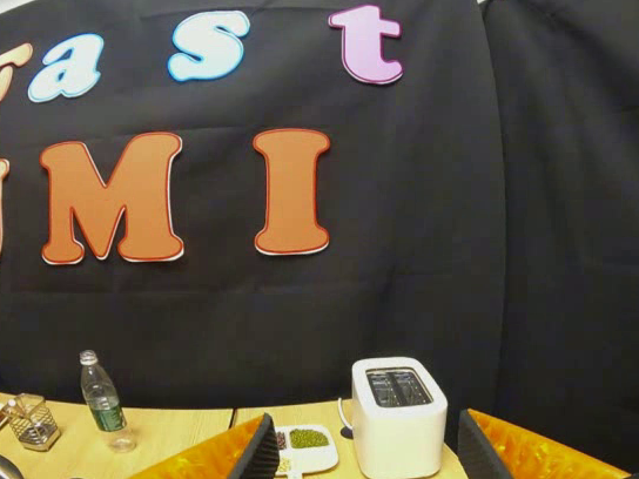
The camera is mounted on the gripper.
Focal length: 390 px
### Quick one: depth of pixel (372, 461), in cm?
44.6 cm

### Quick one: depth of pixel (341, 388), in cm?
87.7 cm

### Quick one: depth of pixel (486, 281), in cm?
95.6 cm

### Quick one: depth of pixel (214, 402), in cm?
81.3 cm

